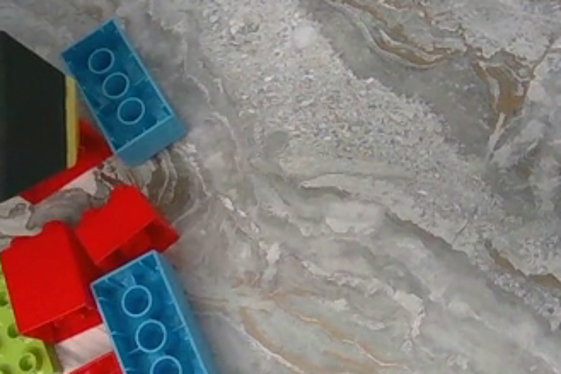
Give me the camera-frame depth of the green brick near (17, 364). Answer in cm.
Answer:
Depth: 28.6 centimeters.
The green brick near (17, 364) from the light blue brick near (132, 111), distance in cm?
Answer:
Just about 12.3 centimeters.
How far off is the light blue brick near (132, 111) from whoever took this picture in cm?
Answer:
30.5 centimeters, roughly.
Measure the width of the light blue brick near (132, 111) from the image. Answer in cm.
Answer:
The light blue brick near (132, 111): about 3.2 centimeters.
